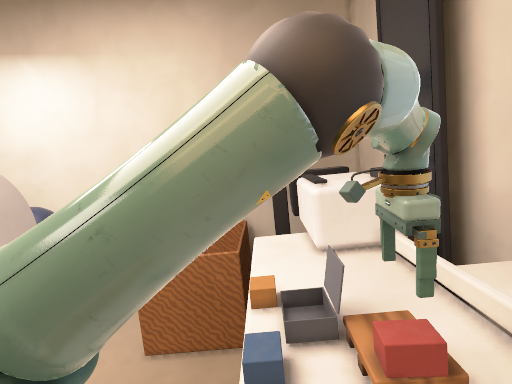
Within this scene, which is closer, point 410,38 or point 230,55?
point 410,38

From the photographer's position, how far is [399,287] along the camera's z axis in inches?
34.02

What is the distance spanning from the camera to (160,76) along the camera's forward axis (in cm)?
261.2

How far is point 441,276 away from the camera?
31.59 inches

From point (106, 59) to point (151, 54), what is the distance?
1.247ft

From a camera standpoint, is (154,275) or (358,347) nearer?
(154,275)

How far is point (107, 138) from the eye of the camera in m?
2.680

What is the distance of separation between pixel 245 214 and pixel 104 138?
2.842 meters

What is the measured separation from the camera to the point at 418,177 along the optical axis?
41.9cm

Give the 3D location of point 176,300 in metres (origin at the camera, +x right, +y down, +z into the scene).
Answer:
(-0.473, 0.646, 1.865)

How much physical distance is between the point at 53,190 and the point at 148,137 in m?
0.970

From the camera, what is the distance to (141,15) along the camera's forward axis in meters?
2.559

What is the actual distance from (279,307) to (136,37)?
8.470 ft

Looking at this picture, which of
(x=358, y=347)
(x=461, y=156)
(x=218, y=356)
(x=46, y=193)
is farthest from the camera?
(x=46, y=193)

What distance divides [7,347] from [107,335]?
0.047 meters

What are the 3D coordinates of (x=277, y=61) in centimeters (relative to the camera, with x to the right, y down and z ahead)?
(1.2, -7.2, 17.2)

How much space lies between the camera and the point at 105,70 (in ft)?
8.581

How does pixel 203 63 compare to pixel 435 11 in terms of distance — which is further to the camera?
pixel 203 63

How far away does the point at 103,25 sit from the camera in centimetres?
257.4

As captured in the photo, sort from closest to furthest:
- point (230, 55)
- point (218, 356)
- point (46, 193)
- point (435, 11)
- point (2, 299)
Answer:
point (2, 299)
point (435, 11)
point (218, 356)
point (230, 55)
point (46, 193)

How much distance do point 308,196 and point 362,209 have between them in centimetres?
22.8

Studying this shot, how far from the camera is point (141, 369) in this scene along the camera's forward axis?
1.793 meters

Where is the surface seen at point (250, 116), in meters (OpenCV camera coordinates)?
(-0.003, -0.040, 0.168)
